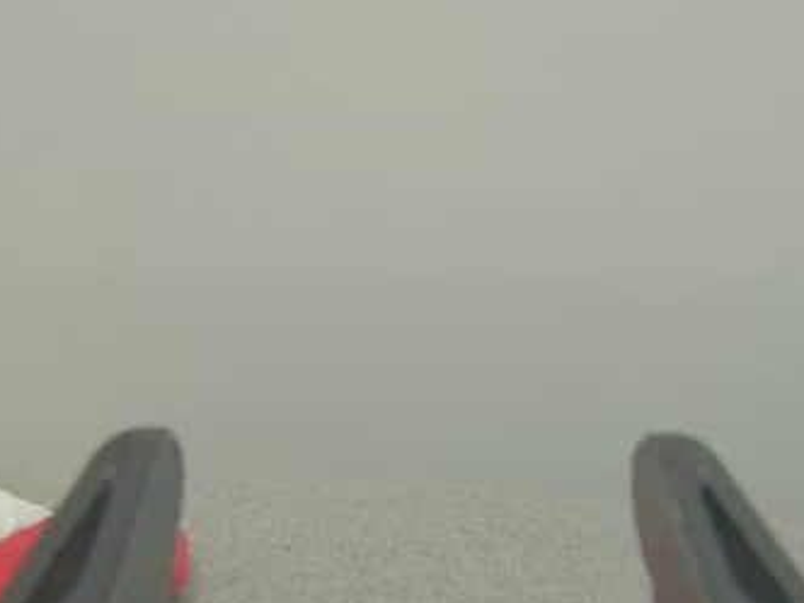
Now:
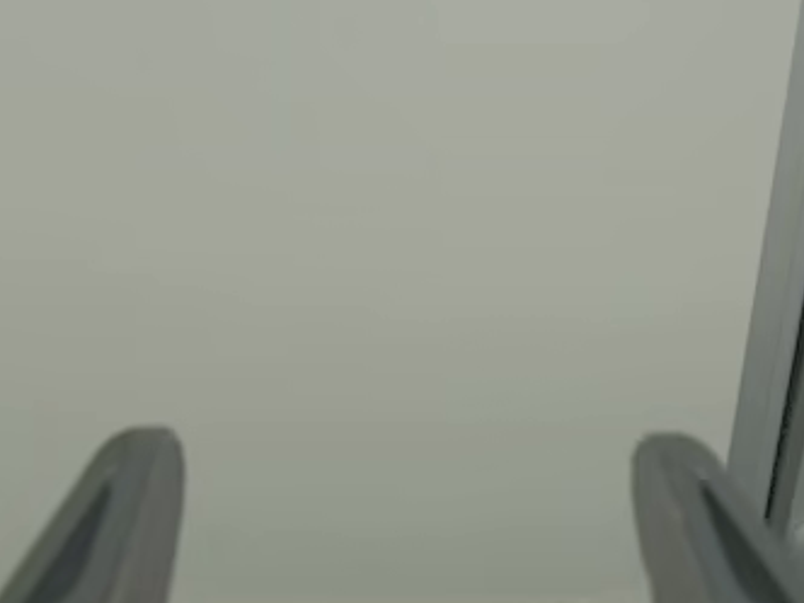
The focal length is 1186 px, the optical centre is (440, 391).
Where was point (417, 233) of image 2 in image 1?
[721, 184]
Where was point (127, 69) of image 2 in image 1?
[466, 20]
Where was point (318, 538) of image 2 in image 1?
[598, 471]
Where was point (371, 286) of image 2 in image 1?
[672, 233]
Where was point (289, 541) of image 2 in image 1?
[571, 470]
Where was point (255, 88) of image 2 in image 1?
[580, 41]
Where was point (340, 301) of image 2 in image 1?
[641, 245]
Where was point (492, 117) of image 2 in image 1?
out of view
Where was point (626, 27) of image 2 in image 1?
out of view
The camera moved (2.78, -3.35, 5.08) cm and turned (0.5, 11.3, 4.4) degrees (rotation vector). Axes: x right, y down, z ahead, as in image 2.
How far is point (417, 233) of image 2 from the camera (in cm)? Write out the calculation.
In image 1: (721, 184)
Lens distortion: small
Without the rotation = (721, 184) rotated by (-0.5, -11.3, -4.4) degrees = (466, 188)
Shift in x = 466 - 417 = 49 px
Pixels from centre = 466 - 440 = 26 px
Depth = (focal length * move right - pixels from centre * move ahead) / shift = (1186 * 2.78 - 26 * 5.08) / 49 = (3297.08 - 132.08) / 49 = 3165 / 49 = 64.6 cm
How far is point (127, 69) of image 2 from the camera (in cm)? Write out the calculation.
In image 1: (466, 20)
Lens distortion: small
Without the rotation = (466, 20) rotated by (-0.5, -11.3, -4.4) degrees = (202, 33)
Shift in x = 202 - 127 = 75 px
Pixels from centre = 202 - 440 = -238 px
Depth = (focal length * move right - pixels from centre * move ahead) / shift = (1186 * 2.78 - (-238) * 5.08) / 75 = (3297.08 - (-1209.04)) / 75 = 4506.12 / 75 = 60.1 cm
